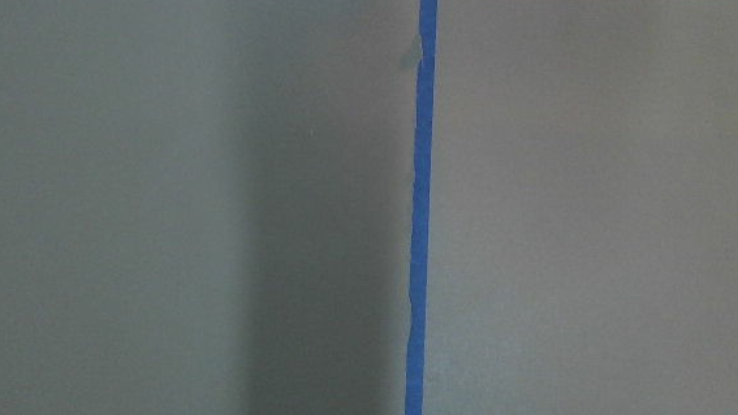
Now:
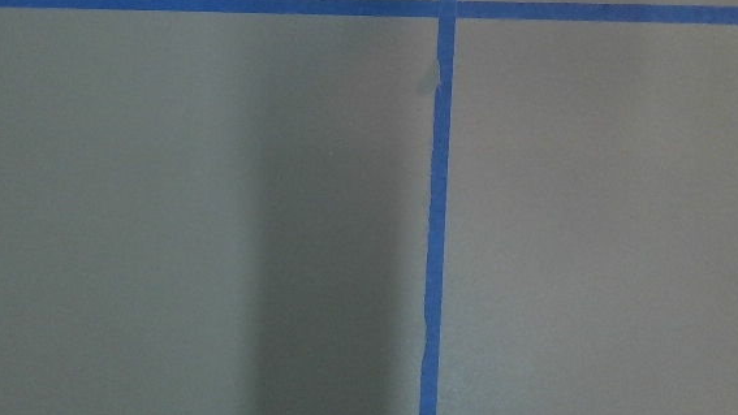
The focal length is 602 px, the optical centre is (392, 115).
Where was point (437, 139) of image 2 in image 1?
[421, 116]
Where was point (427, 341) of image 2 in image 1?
[413, 323]
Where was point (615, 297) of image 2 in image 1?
[604, 275]
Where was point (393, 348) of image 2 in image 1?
[378, 330]
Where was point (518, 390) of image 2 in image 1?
[506, 372]
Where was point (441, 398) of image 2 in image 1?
[428, 381]
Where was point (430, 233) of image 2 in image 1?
[414, 213]
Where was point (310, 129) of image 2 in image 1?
[290, 108]
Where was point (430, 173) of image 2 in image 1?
[413, 151]
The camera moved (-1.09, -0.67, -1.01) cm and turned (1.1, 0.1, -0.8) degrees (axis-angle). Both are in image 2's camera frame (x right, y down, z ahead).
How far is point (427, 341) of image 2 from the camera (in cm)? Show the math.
Same point in image 1: (413, 323)
Lens distortion: small
Corrected for the turn = (413, 323) rotated by (-1.1, -0.1, 0.8) degrees = (409, 336)
Shift in x = 409 − 427 = -18 px
Pixels from centre = 409 − 392 = 17 px
Depth = (focal length × move right − pixels from centre × move ahead) / shift = (602 × (-1.09) − 17 × (-1.01)) / (-18) = (-656.18 − (-17.17)) / (-18) = -639.01 / (-18) = 35.5 cm
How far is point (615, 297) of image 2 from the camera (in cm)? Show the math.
Same point in image 1: (604, 275)
Lens distortion: small
Corrected for the turn = (604, 275) rotated by (-1.1, -0.1, 0.8) degrees = (602, 290)
Shift in x = 602 − 615 = -13 px
Pixels from centre = 602 − 392 = 210 px
Depth = (focal length × move right − pixels from centre × move ahead) / shift = (602 × (-1.09) − 210 × (-1.01)) / (-13) = (-656.18 − (-212.1)) / (-13) = -444.08 / (-13) = 34.2 cm
